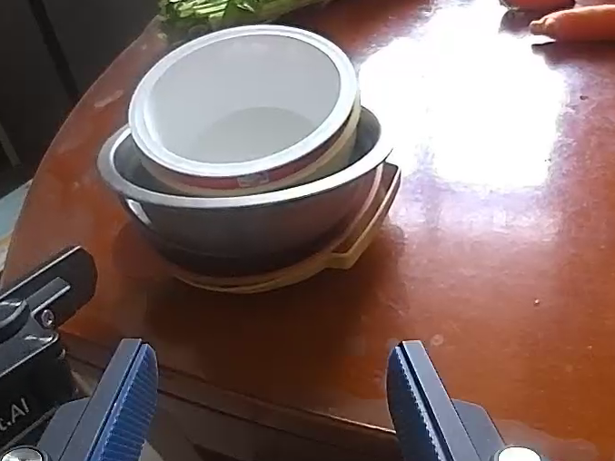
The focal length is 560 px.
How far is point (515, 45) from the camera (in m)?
0.45
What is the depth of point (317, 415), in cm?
23.4
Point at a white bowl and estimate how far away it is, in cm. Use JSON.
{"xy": [239, 108], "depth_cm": 31.2}
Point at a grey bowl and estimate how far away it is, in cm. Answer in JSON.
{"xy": [259, 230], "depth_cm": 23.6}
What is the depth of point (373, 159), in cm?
23.8
